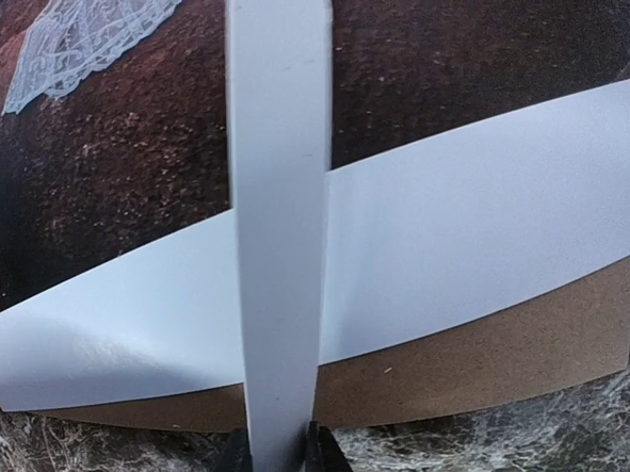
Q: How big a vertical shift, in the tool frame, aims the gripper at the hardboard at pixel (564, 338)?
A: up: 0.030 metres
Q: left or right of the gripper, the hardboard at pixel (564, 338)?
A: right
Q: What's the camera's distance to the hardboard at pixel (564, 338)?
A: 0.083 metres
